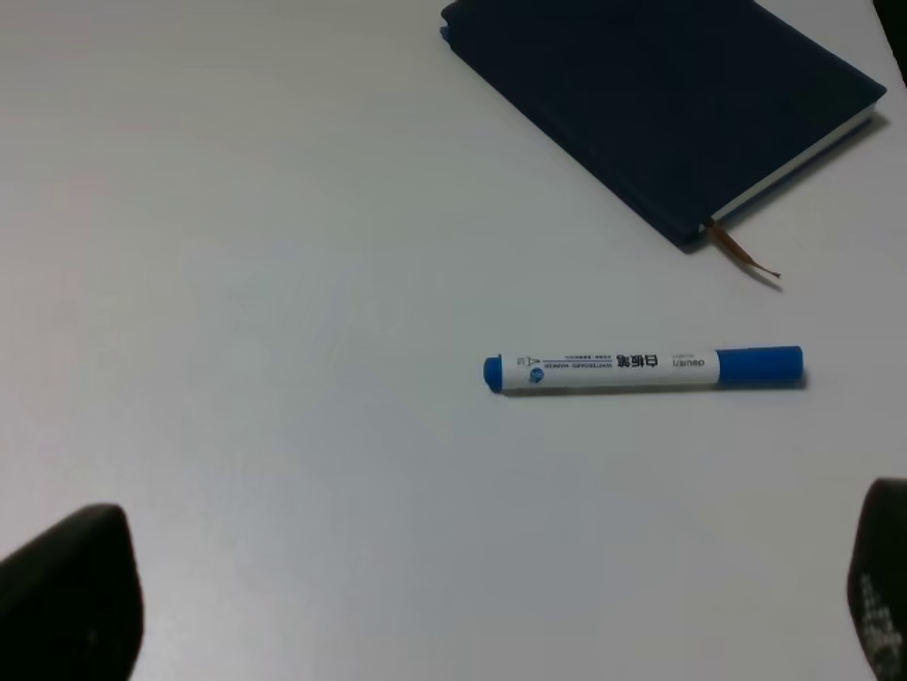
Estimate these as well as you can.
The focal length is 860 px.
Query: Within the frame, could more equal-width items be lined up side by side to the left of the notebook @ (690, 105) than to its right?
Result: Yes.
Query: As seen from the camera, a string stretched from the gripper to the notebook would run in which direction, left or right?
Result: Right.
